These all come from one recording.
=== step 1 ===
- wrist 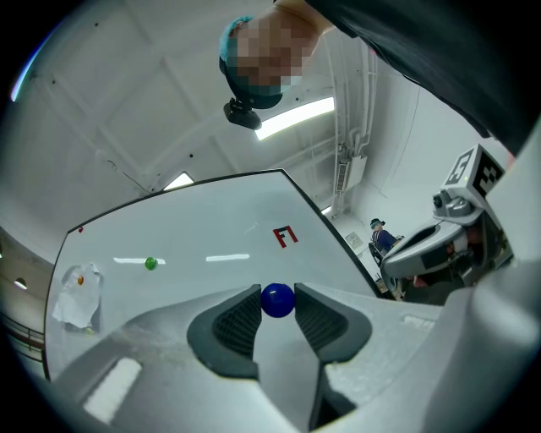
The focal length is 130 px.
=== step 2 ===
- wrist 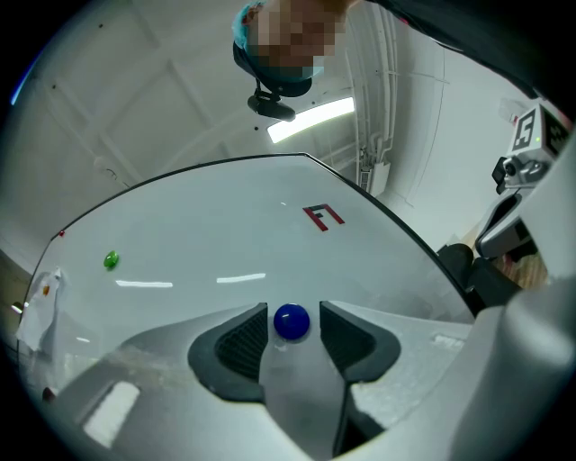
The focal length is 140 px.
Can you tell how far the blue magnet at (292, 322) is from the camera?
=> 0.10 m
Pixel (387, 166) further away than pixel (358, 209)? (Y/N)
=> Y
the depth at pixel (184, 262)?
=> 0.13 m
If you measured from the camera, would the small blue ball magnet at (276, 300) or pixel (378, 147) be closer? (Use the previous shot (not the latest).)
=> the small blue ball magnet at (276, 300)
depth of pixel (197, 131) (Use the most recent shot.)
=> 1.52 m
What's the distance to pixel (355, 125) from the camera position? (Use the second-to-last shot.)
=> 2.10 m
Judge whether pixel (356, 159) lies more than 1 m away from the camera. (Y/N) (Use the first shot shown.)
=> Y
